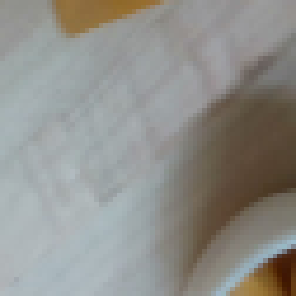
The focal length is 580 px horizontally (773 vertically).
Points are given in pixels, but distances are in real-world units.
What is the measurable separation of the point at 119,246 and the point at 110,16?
0.253ft

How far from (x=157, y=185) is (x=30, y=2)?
74mm

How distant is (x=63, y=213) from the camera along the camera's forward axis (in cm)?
23.6

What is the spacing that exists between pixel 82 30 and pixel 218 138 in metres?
0.065

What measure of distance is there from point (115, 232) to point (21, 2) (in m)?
0.079

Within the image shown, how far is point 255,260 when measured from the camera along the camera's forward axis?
0.648 feet

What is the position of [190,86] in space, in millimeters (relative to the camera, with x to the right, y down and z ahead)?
(16, -18, 227)

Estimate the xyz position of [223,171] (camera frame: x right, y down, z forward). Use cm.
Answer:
(3.0, 0.7, 23.6)

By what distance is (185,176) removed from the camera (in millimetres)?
235

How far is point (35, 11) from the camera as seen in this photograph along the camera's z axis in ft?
0.709

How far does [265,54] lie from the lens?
22.5 cm

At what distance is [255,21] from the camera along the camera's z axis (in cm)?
22.2

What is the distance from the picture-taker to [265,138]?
0.766 feet

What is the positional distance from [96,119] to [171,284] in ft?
0.206

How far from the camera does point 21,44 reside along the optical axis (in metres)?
0.219

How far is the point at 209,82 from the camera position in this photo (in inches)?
8.92

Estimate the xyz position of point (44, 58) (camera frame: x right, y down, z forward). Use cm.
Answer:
(-4.0, -2.6, 22.1)

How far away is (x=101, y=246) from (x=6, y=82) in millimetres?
64
